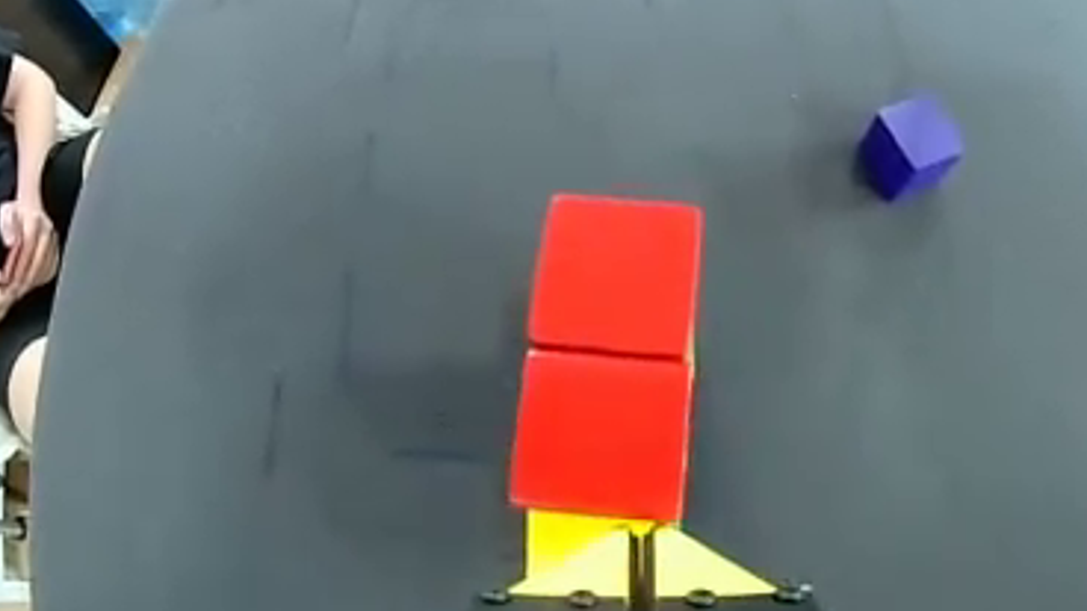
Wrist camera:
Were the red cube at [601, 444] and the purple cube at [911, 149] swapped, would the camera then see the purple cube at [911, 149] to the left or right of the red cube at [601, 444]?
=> Left
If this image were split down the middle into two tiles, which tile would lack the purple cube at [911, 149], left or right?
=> Left
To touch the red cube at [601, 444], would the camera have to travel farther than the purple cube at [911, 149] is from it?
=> No
